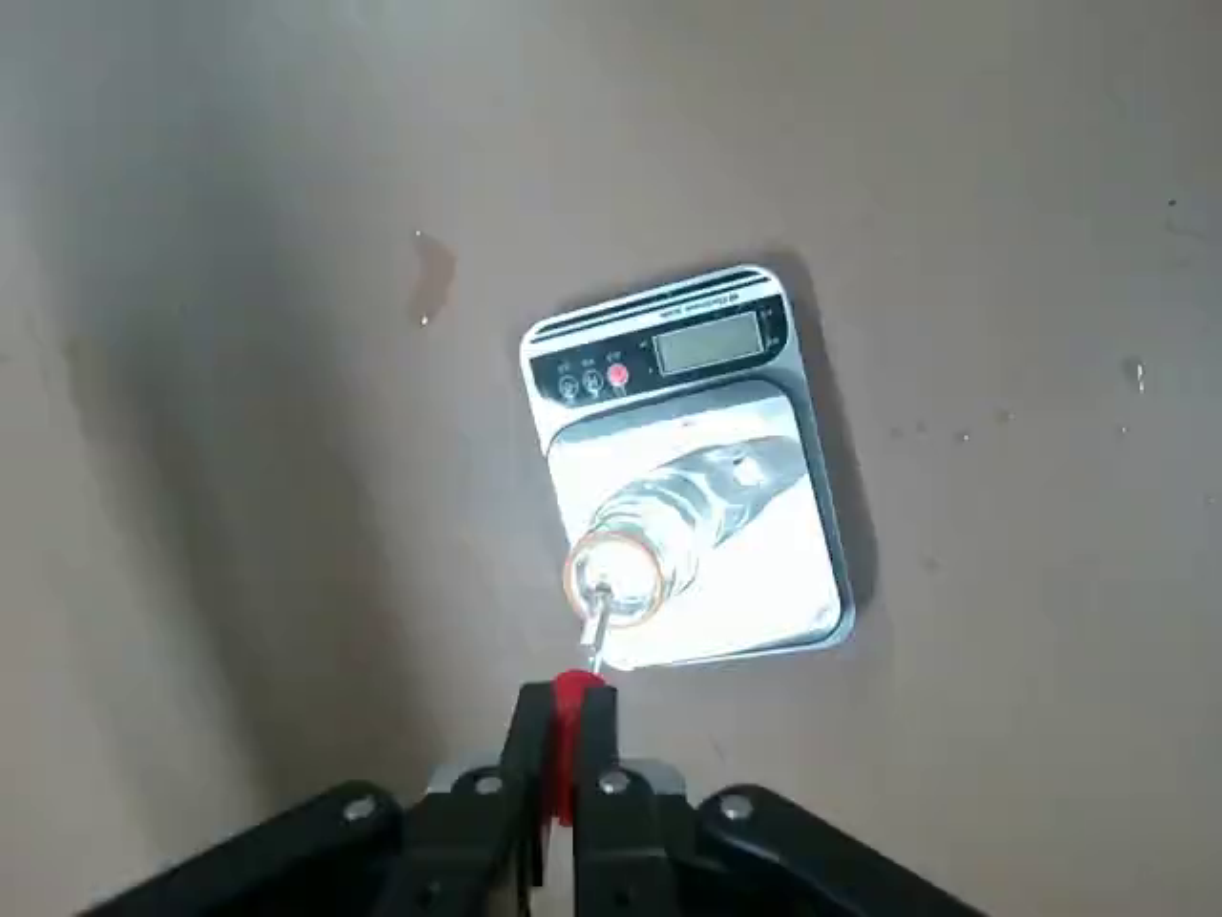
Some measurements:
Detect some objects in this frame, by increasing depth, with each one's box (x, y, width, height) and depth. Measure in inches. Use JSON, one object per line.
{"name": "clear glass bottle", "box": [563, 436, 243, 191], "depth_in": 12.0}
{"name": "silver digital scale", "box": [519, 266, 334, 405], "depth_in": 15.8}

